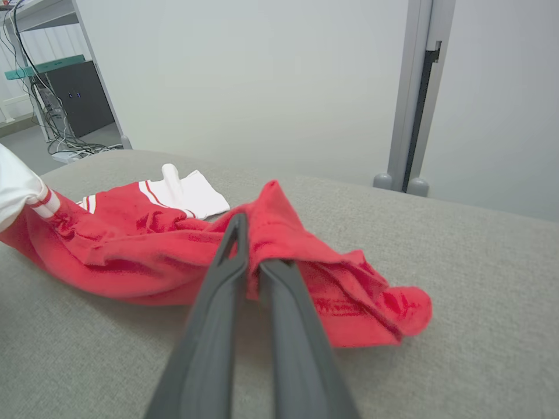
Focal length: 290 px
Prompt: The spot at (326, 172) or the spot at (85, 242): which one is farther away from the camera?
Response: the spot at (326, 172)

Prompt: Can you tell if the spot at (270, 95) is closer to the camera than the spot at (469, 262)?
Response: no

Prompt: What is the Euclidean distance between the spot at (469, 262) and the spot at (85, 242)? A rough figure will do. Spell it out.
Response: thirty-two centimetres

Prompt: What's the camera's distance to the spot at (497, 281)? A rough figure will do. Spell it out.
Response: twenty-four centimetres

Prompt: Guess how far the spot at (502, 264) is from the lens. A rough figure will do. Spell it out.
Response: twenty-six centimetres

